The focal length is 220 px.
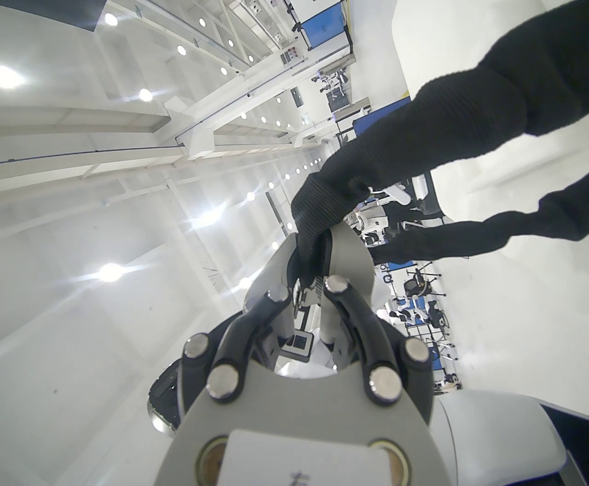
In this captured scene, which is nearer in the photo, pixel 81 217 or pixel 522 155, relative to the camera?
pixel 522 155

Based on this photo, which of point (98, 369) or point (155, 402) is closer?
point (155, 402)

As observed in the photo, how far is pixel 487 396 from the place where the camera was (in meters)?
0.42

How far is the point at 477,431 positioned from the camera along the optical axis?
0.36 m

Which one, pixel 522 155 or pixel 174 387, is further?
pixel 174 387

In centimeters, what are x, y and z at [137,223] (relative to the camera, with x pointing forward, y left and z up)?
(432.4, 337.4, 8.9)

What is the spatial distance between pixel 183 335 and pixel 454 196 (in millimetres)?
5373

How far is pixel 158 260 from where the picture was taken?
446.6 cm

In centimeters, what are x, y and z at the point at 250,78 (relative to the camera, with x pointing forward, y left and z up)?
(538.0, 128.8, 371.2)

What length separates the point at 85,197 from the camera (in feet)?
11.99

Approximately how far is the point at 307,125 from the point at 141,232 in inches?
272.67

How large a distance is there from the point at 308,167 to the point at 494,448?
389.42 inches

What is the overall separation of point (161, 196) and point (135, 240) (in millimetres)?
1213

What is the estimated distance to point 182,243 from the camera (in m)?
5.01

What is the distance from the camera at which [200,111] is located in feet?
17.69

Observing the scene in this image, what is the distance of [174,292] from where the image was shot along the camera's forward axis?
455.0cm

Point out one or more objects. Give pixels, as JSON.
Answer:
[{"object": "black knitted sleeve", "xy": [414, 134]}]

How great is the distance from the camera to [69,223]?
3.38m
